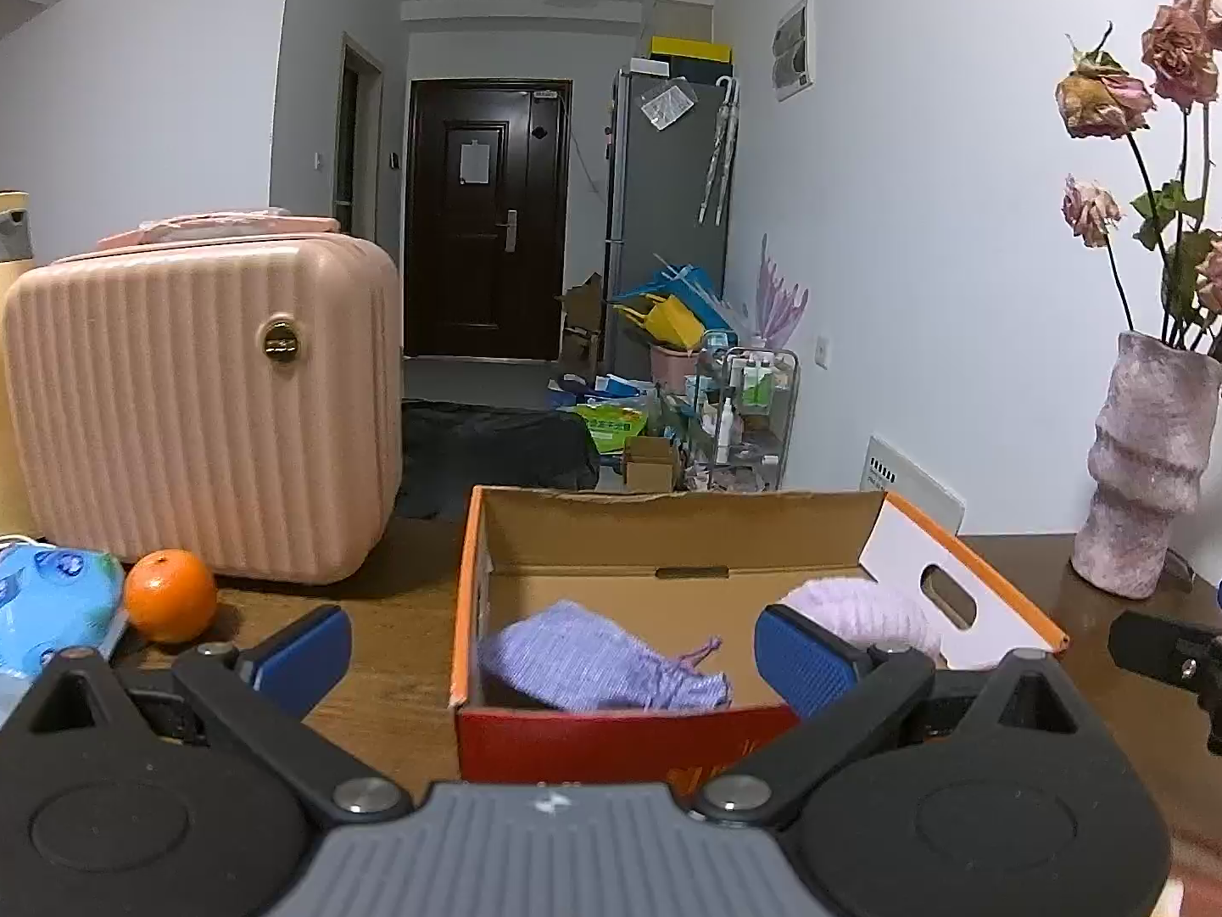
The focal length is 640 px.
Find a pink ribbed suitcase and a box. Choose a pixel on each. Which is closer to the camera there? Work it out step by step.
Pink ribbed suitcase: pixel (207, 395), depth ≈ 35.7 cm
Box: pixel (650, 456), depth ≈ 221.8 cm
Comparison: 35.7 < 221.8
Closer to the camera: pink ribbed suitcase
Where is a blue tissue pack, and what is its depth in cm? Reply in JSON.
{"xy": [41, 601], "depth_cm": 26.7}
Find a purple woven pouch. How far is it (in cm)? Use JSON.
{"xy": [565, 656], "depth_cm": 31.2}
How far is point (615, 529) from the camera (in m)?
0.455
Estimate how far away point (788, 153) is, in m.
1.984
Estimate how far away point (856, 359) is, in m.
1.526
